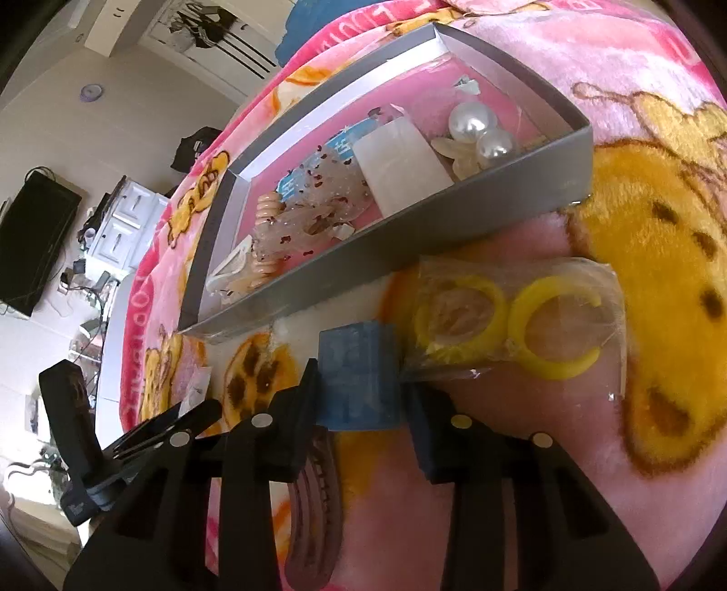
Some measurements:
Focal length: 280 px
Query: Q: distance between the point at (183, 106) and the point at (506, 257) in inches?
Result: 122.4 inches
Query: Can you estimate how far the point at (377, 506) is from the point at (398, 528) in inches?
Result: 0.6 inches
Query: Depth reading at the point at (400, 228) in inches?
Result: 4.3 inches
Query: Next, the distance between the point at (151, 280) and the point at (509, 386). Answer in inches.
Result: 24.7 inches
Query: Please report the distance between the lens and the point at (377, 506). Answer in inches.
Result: 3.8 inches
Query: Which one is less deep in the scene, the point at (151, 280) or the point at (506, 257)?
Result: the point at (506, 257)
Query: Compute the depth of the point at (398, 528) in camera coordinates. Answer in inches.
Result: 3.4 inches
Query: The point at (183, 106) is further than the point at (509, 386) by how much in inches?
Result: 68.2 inches
